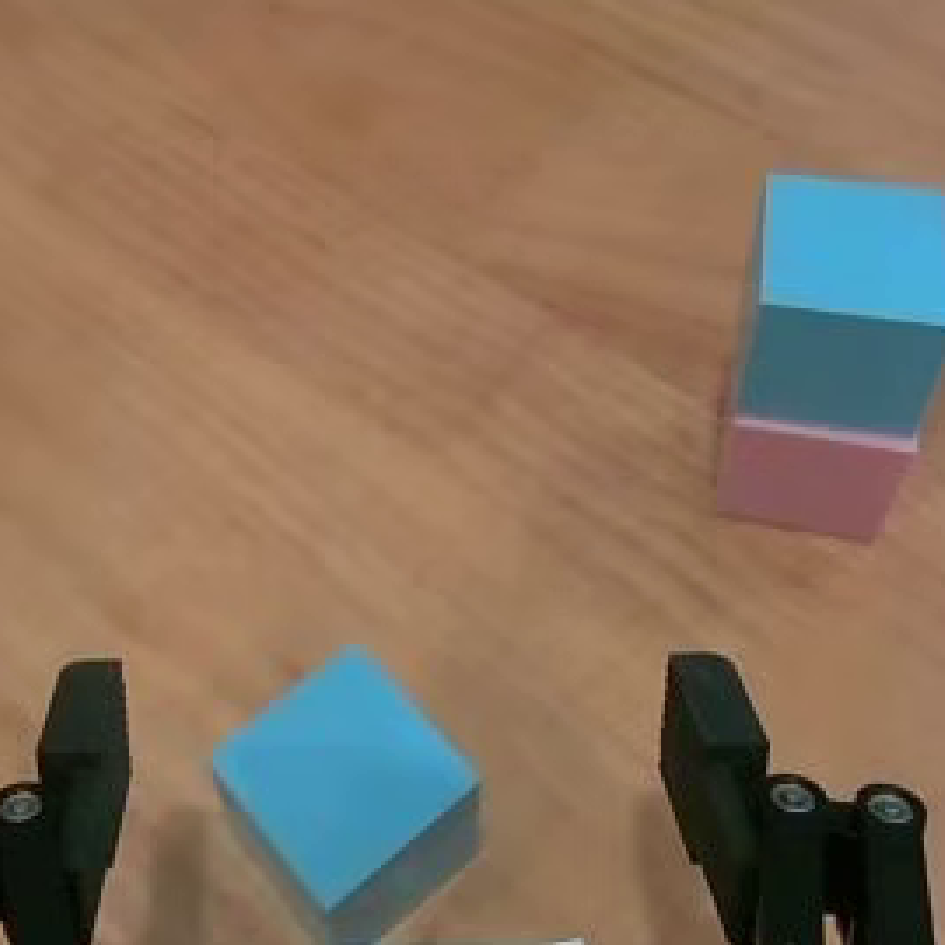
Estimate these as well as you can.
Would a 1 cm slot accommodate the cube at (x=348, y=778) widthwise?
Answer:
Nope.
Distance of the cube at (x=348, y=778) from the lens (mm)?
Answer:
Approx. 203 mm.
